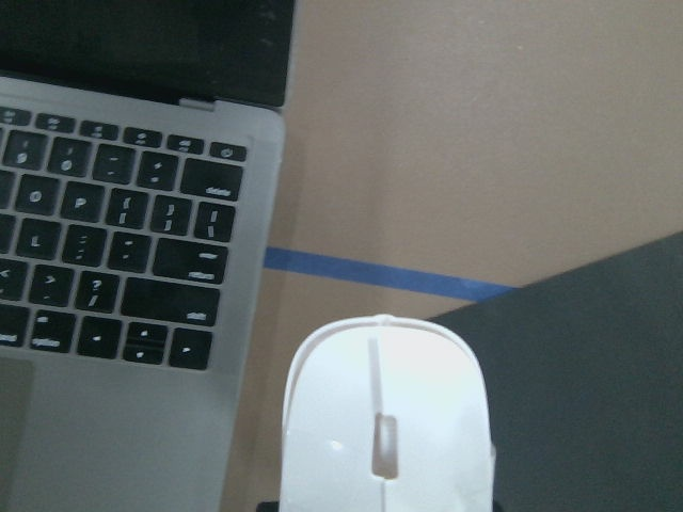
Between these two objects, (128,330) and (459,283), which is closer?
(128,330)

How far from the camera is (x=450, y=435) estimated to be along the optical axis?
0.146 m

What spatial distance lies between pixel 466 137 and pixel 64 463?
0.769 feet

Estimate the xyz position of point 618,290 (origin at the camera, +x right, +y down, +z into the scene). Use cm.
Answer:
(13.7, 1.6, 24.4)

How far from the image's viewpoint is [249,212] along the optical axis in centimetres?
22.7

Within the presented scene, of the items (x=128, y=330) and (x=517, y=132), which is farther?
(x=517, y=132)

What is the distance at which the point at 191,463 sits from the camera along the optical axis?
214mm

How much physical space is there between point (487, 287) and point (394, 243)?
50mm

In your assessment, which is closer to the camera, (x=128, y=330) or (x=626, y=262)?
(x=128, y=330)

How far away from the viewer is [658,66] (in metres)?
0.260

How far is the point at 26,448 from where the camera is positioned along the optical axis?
0.681ft

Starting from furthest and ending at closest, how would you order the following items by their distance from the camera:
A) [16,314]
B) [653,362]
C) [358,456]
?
[653,362]
[16,314]
[358,456]

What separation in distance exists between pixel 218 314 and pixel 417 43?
16.6 cm

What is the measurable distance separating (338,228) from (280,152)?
0.149 ft

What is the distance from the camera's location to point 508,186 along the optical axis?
0.808ft

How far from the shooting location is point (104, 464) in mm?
208

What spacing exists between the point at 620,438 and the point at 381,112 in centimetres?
19.6

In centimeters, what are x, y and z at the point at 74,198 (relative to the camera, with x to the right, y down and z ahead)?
(-11.8, -2.6, 21.8)

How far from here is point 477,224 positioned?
0.243 meters

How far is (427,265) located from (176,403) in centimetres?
13.0

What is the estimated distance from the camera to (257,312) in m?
0.229

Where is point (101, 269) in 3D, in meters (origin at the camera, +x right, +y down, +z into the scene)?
(-0.104, 0.005, 0.216)

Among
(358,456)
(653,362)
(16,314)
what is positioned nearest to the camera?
(358,456)
